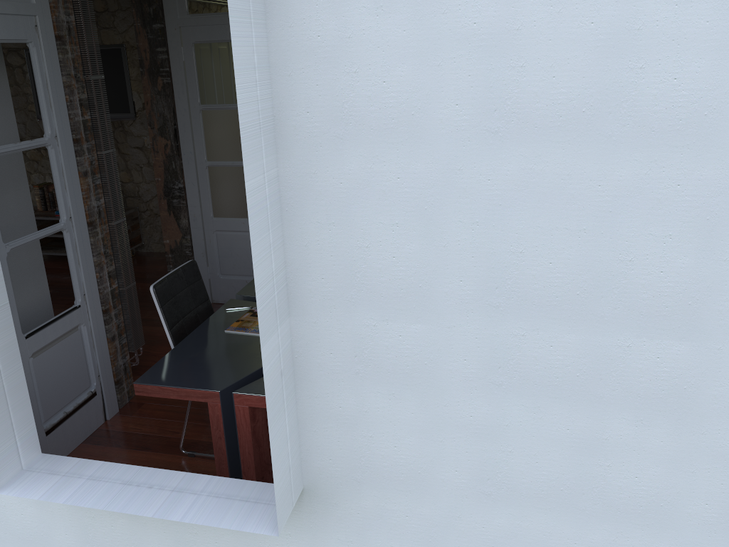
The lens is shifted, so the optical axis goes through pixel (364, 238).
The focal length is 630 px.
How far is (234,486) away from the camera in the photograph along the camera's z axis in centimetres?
195

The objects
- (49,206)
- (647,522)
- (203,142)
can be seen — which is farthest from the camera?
(49,206)

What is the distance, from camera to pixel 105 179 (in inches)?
136

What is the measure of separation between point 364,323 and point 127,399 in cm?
259

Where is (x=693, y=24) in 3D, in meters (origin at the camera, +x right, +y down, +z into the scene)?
(0.69, -0.45, 1.33)

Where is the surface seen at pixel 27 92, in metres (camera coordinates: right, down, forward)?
(-3.48, -1.51, 6.51)

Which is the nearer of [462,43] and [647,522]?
[462,43]

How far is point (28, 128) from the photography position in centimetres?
663

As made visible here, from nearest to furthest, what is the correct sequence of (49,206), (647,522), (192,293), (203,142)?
(647,522) → (192,293) → (203,142) → (49,206)

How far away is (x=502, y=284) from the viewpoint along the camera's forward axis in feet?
5.24

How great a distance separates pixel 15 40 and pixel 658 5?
8.94 feet

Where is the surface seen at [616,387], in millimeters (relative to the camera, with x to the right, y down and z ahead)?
(642, 380, 1604)

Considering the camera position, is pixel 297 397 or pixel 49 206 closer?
pixel 297 397

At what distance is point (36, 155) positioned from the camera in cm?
670

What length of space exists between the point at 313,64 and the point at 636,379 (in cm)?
113

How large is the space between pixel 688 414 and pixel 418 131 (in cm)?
98

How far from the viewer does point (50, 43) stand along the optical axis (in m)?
3.06

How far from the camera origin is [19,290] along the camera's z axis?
3399mm

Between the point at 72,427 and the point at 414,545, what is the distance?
2203 mm

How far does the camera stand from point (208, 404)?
8.50ft

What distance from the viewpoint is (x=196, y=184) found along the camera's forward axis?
4946 millimetres

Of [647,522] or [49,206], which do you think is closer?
[647,522]

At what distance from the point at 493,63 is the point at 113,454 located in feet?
9.43
